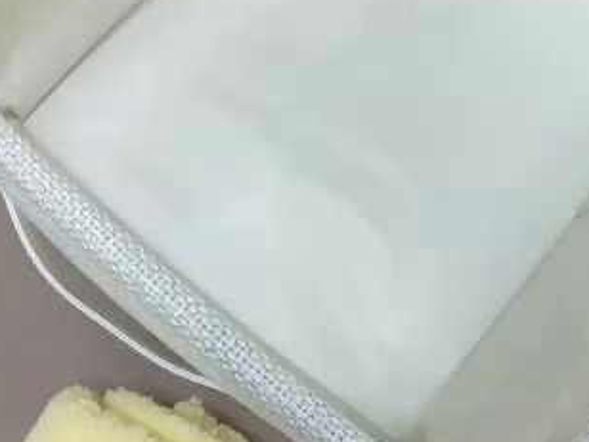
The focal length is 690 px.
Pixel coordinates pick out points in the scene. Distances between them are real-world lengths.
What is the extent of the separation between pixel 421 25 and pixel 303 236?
0.352 feet

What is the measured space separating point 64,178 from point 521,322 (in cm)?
16.6

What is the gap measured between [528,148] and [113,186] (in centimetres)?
16.7

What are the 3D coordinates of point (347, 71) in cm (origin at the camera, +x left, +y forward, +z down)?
(-2.1, 28.1, -6.2)

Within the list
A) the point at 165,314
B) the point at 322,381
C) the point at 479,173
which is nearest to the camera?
the point at 165,314

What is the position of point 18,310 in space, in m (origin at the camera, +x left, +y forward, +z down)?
(0.108, 0.253, 0.032)

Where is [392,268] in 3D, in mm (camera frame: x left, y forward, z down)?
(-37, 258, 18)

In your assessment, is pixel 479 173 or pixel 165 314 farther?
pixel 479 173

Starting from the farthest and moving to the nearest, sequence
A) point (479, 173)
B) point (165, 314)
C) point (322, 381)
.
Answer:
point (479, 173) → point (322, 381) → point (165, 314)

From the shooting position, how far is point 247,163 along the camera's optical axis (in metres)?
0.269

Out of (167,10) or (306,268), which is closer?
(306,268)

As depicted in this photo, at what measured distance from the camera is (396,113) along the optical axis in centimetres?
27.6

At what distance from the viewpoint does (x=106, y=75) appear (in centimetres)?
27.7

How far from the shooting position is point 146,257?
124 millimetres

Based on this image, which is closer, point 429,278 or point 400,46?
point 429,278

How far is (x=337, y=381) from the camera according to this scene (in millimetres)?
247

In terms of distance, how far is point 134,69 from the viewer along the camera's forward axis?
0.912 feet

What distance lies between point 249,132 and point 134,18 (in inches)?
2.90

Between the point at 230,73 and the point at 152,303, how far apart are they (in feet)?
0.573

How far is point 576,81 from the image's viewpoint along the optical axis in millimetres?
283

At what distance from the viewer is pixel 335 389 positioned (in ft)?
0.808

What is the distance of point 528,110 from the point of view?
279 millimetres

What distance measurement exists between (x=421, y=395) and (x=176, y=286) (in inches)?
5.90
